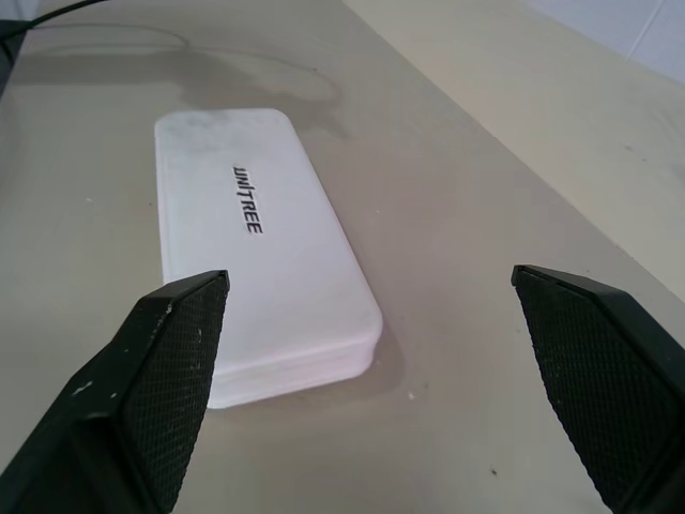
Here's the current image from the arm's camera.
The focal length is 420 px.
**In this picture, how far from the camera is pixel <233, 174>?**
23.6 centimeters

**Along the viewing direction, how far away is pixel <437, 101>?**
41.7 centimeters

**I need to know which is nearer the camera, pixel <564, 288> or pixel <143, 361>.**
pixel <143, 361>

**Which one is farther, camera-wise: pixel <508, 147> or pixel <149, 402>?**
pixel <508, 147>

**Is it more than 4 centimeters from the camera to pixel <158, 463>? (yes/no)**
yes

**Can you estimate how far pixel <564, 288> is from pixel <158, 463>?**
7.7 centimeters

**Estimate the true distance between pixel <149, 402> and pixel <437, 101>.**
41.6 centimeters

